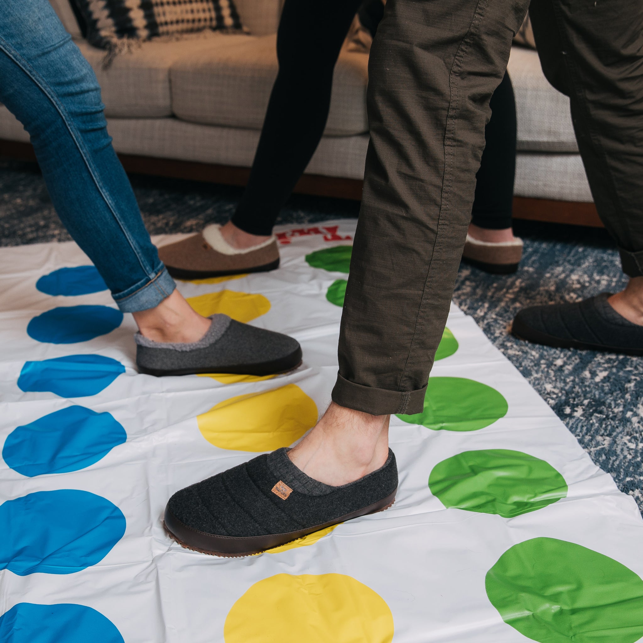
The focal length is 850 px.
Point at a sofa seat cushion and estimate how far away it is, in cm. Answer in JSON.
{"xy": [251, 88], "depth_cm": 214.0}
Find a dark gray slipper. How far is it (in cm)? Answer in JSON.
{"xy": [269, 506], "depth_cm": 105.9}
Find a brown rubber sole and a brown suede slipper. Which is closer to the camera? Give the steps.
Brown rubber sole: pixel (256, 541), depth ≈ 106.1 cm
Brown suede slipper: pixel (217, 256), depth ≈ 180.5 cm
Depths: 106.1 < 180.5
Closer: brown rubber sole
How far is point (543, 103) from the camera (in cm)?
189.6
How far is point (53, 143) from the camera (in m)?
1.202
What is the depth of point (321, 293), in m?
1.715
